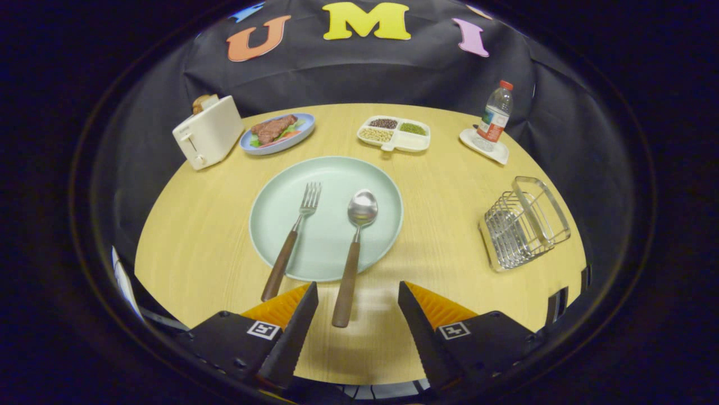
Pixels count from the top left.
Operator: What's the 3D distance point (418, 275) to point (436, 237), in metres?
Robot: 0.066 meters
Operator: What depth would a depth sensor at the camera report for the plate located at (269, 185), in metres?
Robot: 0.249 meters
Operator: Determine whether the spoon located at (355, 247) is positioned farther from the camera than point (486, 99). Answer yes or no.
Robot: no
Operator: Which is further off, the bench located at (449, 185) or point (436, 237)?
Robot: the bench located at (449, 185)
Operator: Please report the distance between the lens and point (244, 156). [metres]
Robot: 0.350 meters
Operator: Next, the distance between the spoon located at (355, 247) and the bench located at (449, 185). [metres]
Robot: 0.206 meters
